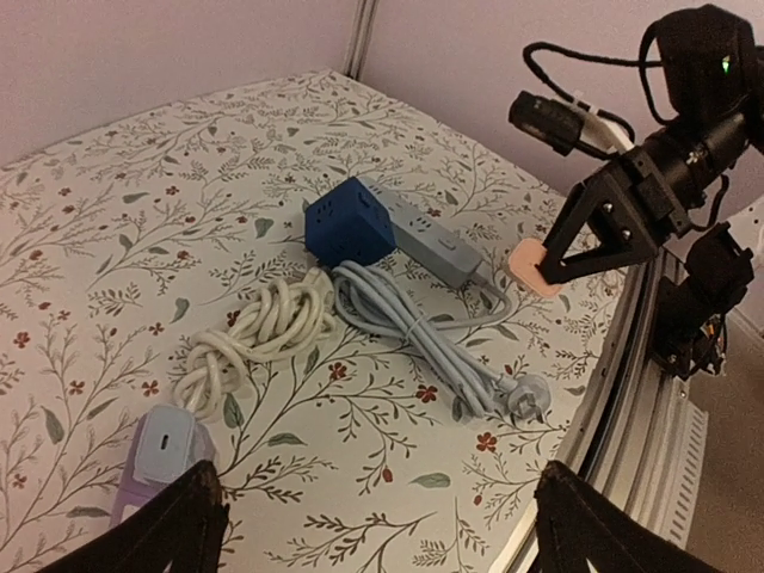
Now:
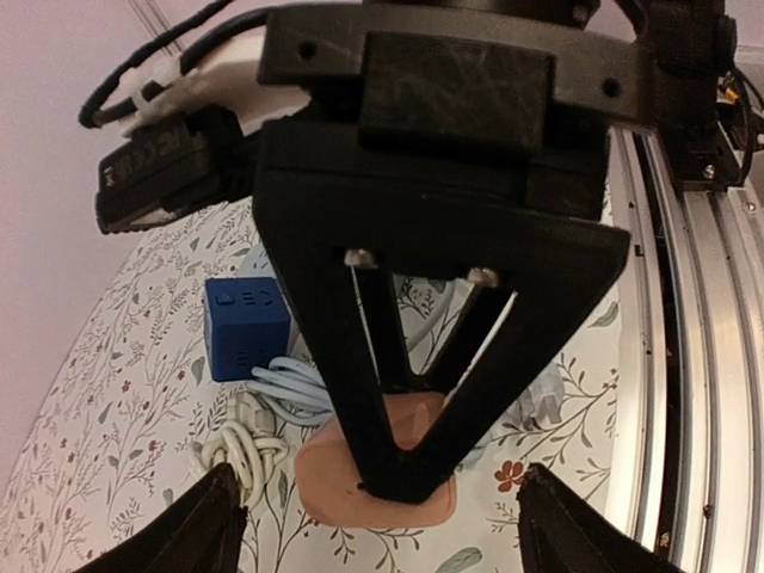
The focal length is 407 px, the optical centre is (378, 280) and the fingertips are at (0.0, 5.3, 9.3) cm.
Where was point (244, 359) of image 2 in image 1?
[341, 249]
